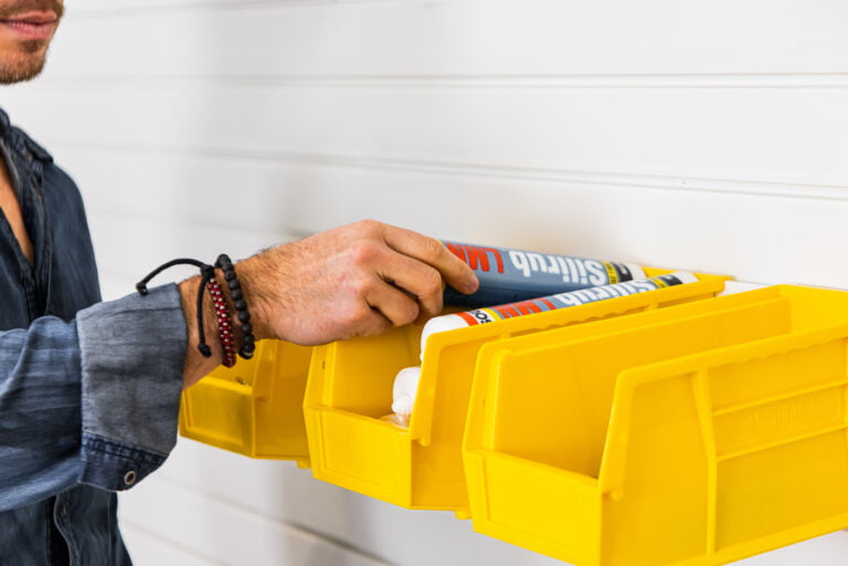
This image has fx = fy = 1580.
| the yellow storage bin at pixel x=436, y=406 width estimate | 116 mm |
